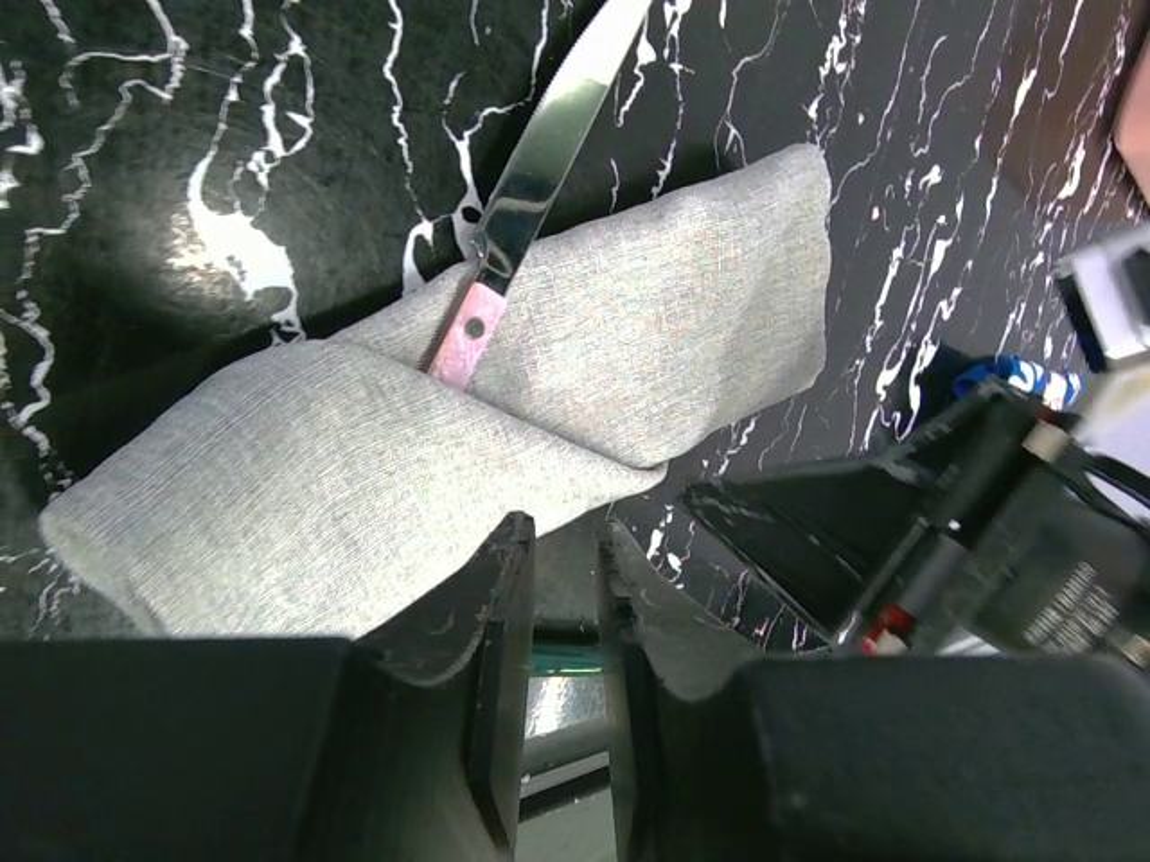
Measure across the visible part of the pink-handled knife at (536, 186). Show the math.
True size ≈ 1.6 cm
Opposite edges: (503, 170), (555, 195)
Size in the image = √((555 - 503)² + (195 - 170)²) = 58 px
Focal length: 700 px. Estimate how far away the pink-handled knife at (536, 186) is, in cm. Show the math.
Distance = focal length · true size / size in the image = 700 · 1.6 / 58 = 19.3 cm
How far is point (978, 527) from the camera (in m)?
0.217
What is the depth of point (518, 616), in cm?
11.1
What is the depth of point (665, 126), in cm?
24.0
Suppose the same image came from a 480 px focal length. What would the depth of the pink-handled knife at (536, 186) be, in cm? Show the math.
Distance = focal length · true size / size in the image = 480 · 1.6 / 58 = 13.2 cm
